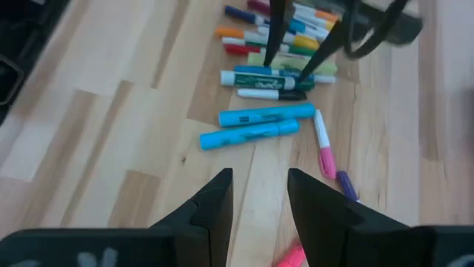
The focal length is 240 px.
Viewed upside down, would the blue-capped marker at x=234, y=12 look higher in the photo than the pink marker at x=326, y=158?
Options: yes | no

no

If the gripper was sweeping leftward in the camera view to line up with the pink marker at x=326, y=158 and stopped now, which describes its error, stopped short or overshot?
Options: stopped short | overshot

overshot

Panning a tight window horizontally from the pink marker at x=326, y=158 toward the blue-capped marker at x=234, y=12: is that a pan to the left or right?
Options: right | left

left

